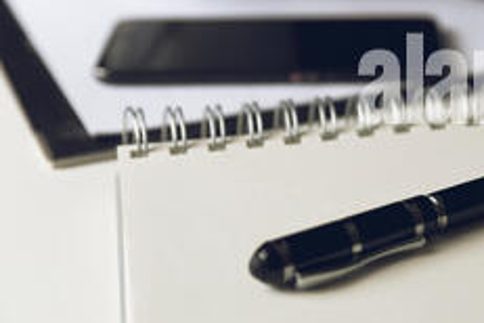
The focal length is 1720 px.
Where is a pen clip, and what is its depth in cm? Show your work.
Location: (353, 267)
Opposite edges: (296, 286), (426, 240)
Size in pixels = √((426 − 296)² + (286 − 240)²) = 138 px
True size ≈ 4.2 cm
Depth = focal length × true size ÷ size in pixels = 1720 × 4.2 ÷ 138 = 52.3 cm
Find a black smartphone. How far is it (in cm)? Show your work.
Location: (256, 51)
Opposite edges: (101, 55), (436, 38)
Size in pixels = √((436 − 101)² + (55 − 38)²) = 335 px
True size ≈ 13.9 cm
Depth = focal length × true size ÷ size in pixels = 1720 × 13.9 ÷ 335 = 71.4 cm
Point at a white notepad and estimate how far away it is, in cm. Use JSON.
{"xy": [466, 282], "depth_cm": 52.9}
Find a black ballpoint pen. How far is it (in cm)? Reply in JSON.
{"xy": [422, 219], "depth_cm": 54.3}
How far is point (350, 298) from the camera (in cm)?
51.9
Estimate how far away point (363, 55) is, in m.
0.707
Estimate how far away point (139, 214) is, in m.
0.555
